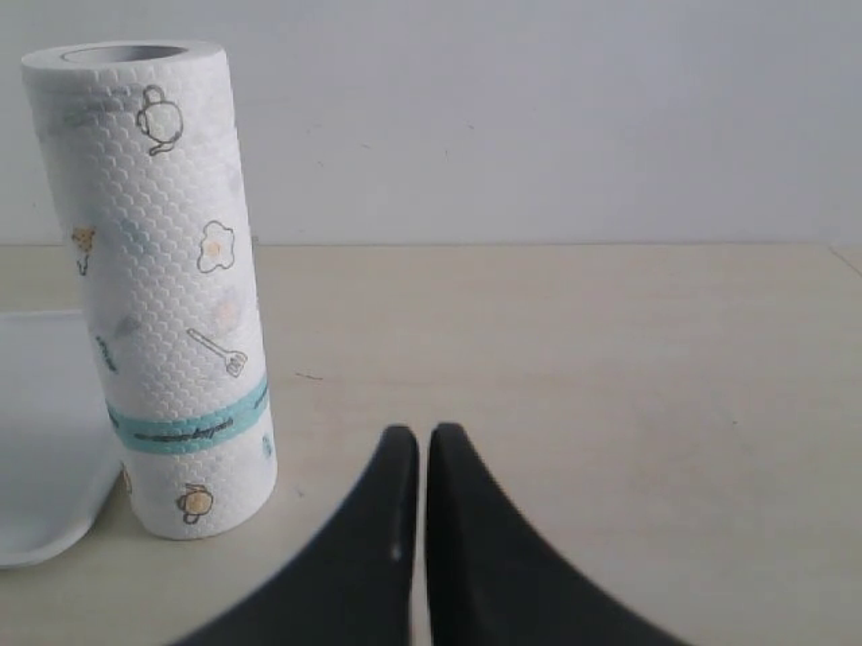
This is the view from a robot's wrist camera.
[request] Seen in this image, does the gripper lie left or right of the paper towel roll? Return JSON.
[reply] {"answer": "right"}
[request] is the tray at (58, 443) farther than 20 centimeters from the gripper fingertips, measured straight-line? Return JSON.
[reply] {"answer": true}
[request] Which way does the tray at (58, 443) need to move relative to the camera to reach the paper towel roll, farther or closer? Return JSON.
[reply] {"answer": "closer"}
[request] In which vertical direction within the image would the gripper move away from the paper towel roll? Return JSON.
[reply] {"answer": "down"}
